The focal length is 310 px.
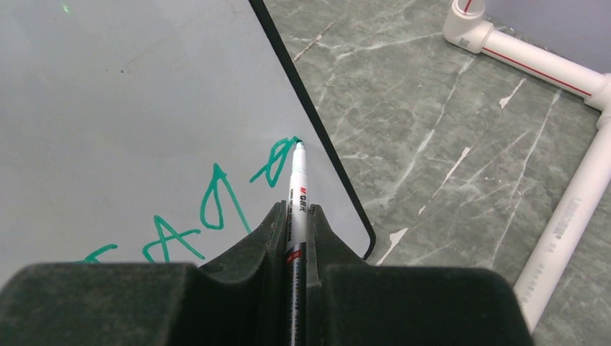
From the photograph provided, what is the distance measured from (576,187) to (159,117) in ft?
1.14

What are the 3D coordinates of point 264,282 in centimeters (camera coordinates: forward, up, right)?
(7.5, -2.7, -1.1)

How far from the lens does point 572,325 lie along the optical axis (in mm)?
272

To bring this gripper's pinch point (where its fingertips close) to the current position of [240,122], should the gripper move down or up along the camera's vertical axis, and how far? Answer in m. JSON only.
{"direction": "up", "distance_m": 0.042}

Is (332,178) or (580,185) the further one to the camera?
(580,185)

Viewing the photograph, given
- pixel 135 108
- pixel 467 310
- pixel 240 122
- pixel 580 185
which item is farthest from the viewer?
pixel 580 185

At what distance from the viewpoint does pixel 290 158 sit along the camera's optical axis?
17.1cm

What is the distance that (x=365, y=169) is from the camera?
333 mm

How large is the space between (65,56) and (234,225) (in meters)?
0.11

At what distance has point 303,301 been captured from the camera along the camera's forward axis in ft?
0.31

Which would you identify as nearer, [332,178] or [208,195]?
[208,195]

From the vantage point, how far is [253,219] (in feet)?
0.60

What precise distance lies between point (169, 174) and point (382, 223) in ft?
0.74

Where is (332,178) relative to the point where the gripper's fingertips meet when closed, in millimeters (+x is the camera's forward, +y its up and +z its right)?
(45, 14, 19)

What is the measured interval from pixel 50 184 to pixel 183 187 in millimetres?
51

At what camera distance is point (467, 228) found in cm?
30.5

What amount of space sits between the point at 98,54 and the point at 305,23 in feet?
1.09

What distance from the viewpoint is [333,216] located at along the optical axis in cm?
21.4

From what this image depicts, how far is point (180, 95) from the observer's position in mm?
129

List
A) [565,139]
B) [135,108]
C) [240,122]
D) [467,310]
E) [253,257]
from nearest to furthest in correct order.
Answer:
[467,310] → [253,257] → [135,108] → [240,122] → [565,139]

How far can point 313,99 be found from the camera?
36.4cm

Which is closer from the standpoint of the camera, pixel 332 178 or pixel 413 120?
pixel 332 178

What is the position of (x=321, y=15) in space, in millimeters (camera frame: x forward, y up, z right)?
(402, 201, 14)

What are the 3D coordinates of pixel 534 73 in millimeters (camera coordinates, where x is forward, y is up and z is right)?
(335, 106, 242)

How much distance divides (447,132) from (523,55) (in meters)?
0.11

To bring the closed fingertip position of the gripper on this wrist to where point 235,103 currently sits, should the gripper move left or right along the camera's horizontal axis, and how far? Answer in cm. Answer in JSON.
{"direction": "left", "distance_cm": 2.8}

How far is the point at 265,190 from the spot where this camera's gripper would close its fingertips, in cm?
3.3
